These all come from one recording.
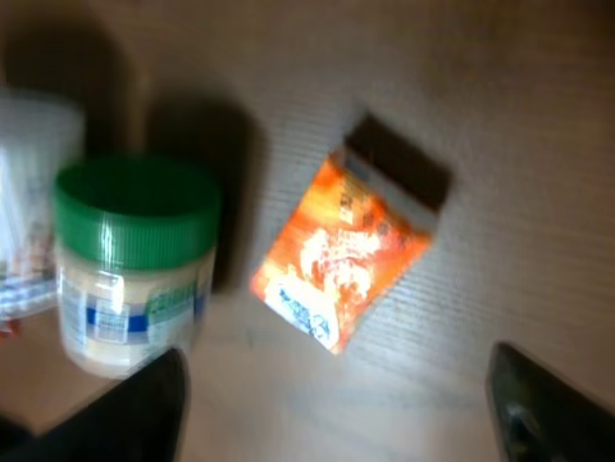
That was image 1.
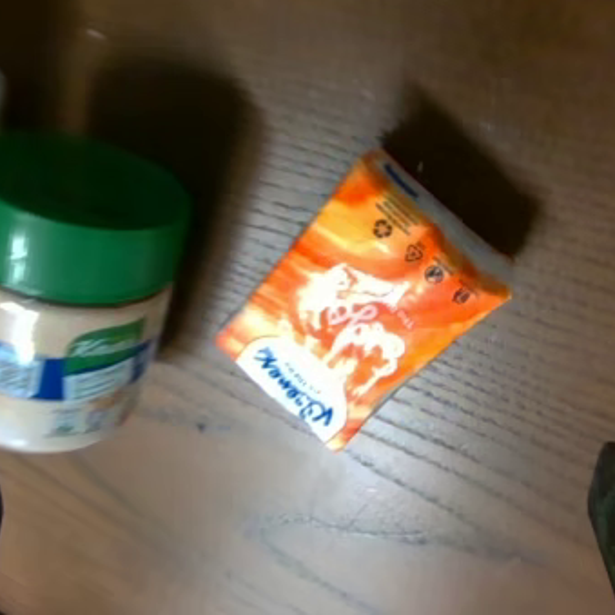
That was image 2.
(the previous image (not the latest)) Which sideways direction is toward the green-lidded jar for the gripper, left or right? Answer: left
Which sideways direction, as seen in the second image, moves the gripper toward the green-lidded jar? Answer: left
